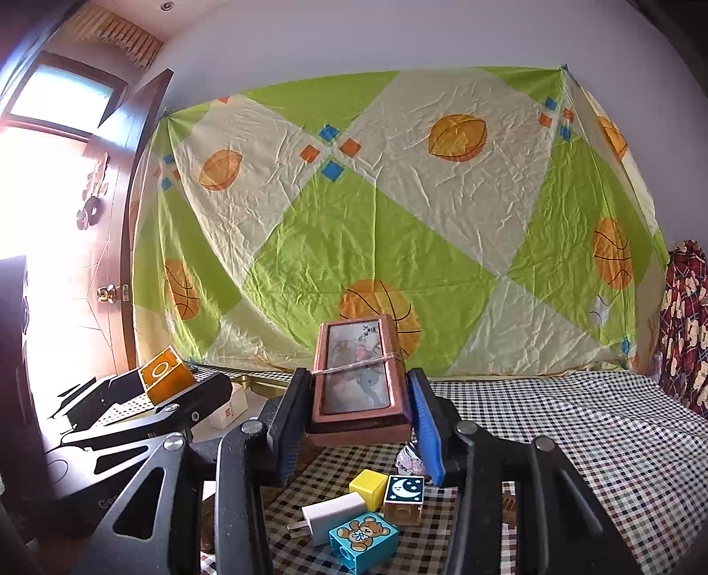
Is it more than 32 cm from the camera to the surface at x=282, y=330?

yep

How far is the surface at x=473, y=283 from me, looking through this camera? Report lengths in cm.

~47.3 cm

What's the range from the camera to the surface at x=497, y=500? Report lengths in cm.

~4.6 cm

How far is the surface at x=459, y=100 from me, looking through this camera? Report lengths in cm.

~45.0 cm

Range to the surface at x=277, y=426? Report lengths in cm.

~8.0 cm

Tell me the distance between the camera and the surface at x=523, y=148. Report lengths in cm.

~43.1 cm

